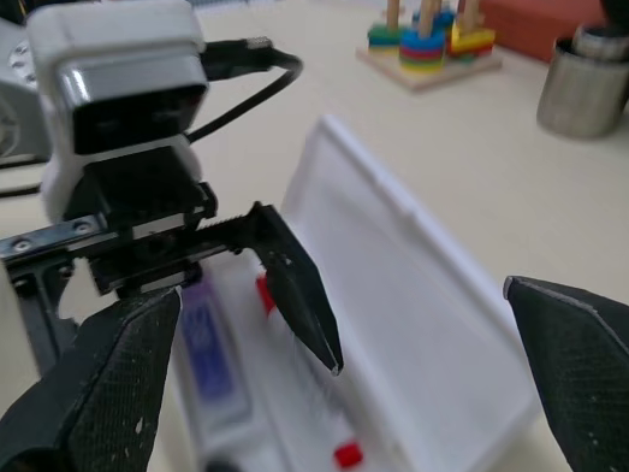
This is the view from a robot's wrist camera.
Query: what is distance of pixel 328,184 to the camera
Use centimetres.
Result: 27.5 cm.
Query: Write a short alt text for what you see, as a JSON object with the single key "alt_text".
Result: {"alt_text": "A black and white robot arm reaches over an open white box holding a red-ended marker, with a colourful stacking toy and a metal container on the table behind."}
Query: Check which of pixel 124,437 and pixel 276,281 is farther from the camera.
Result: Pixel 276,281.
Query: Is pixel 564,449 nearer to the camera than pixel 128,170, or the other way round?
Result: Pixel 564,449.
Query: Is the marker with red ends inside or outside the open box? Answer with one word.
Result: Inside
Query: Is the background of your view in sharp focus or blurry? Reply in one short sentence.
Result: The background is blurry.
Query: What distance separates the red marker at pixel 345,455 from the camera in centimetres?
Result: 21.7 cm.
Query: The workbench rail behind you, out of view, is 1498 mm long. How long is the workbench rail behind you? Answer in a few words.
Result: 1498 mm
